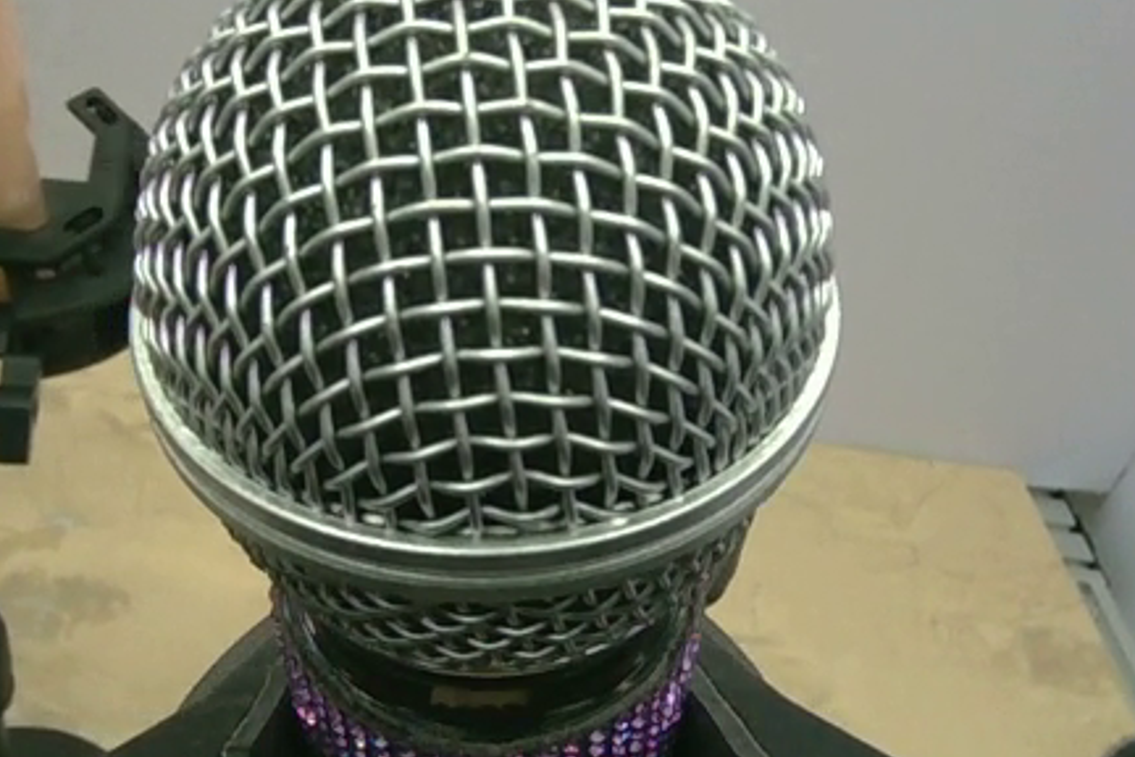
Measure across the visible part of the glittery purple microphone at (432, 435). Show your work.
Physical size ≈ 4.3 cm
Edge pixels: (158, 435), (807, 435)
Size in pixels = 807 - 158 = 649 px
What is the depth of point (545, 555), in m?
0.068
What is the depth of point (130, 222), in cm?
30.8
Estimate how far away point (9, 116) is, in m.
0.265
